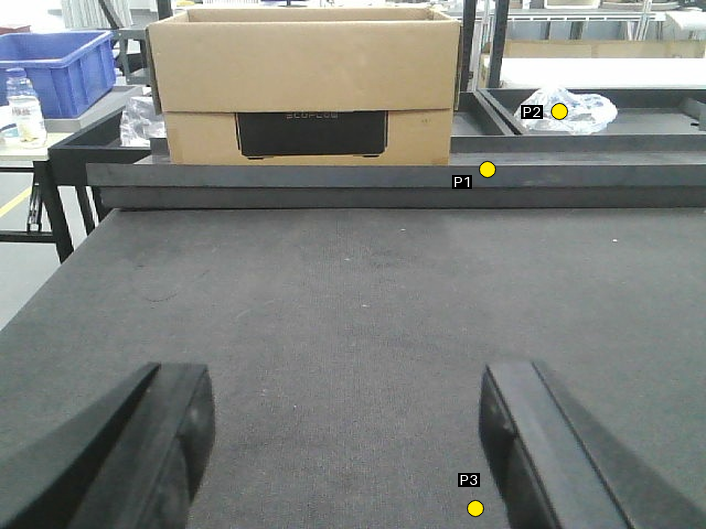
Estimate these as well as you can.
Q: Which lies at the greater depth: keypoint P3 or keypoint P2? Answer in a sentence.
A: Comparing keypoint P2 and keypoint P3, the more distant object is keypoint P2.
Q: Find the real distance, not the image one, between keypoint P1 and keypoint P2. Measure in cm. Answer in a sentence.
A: The real-world distance between keypoint P1 and keypoint P2 is approximately 86.5 centimeters.
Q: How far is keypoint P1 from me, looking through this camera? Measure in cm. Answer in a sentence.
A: Keypoint P1 sits 88.9 centimeters from the camera.
